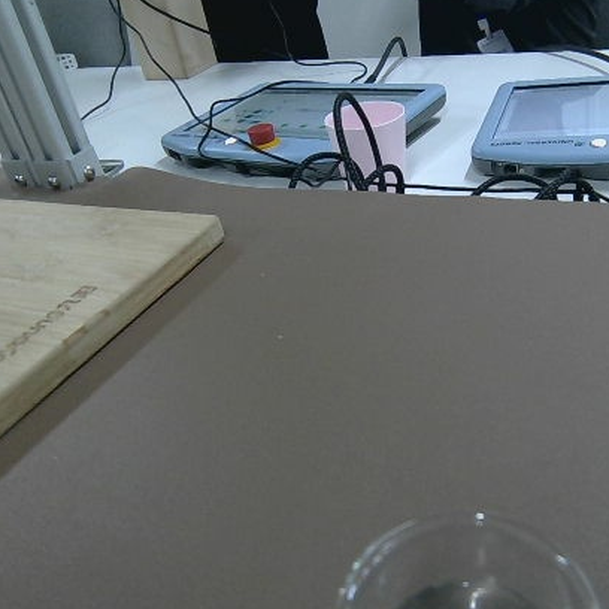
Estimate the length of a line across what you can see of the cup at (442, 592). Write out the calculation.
True size ≈ 7.4 cm
Edges: (341, 592), (591, 592)
Apparent size = 591 - 341 = 250 px
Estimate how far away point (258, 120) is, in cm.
83.7
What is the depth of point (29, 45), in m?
0.459
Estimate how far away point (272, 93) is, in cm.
92.4
